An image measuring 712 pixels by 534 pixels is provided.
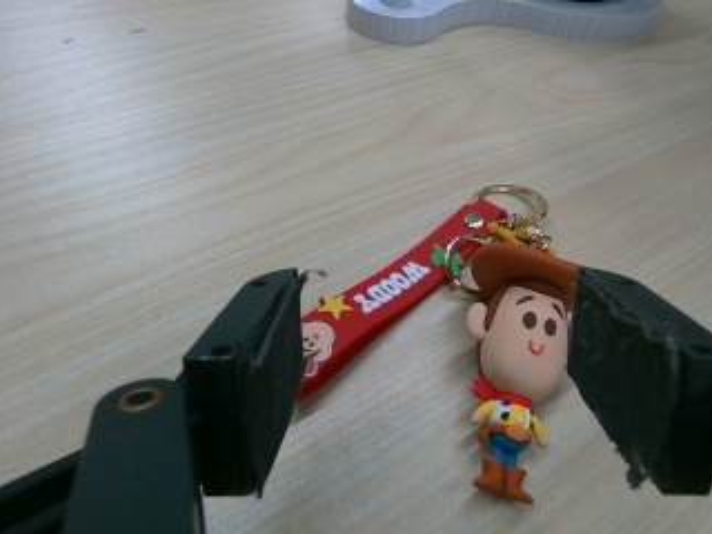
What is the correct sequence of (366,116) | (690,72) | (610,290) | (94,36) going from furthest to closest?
(690,72) > (94,36) > (366,116) > (610,290)

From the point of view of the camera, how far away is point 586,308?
89 mm

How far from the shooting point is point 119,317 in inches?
5.99

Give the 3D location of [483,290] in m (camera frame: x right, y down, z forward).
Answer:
(0.042, 0.008, 0.154)

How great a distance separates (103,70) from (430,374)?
8.29 inches

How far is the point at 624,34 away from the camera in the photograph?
0.30 metres

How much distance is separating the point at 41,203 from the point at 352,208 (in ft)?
0.36

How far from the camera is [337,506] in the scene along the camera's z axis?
0.396 feet

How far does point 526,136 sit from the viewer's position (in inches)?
8.93

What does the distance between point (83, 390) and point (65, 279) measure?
41mm

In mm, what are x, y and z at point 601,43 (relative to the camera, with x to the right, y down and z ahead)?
(160, -145, 299)

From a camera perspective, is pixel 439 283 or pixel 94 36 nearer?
pixel 439 283

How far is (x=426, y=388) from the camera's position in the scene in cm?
14.2

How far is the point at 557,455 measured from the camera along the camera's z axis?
13.1cm

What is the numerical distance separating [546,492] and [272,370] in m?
0.09

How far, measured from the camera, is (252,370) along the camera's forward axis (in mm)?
71

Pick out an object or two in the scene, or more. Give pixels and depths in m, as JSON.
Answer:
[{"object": "red strap", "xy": [390, 294], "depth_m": 0.154}, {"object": "keychain", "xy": [521, 343], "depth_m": 0.128}]

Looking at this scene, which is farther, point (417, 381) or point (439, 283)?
point (439, 283)
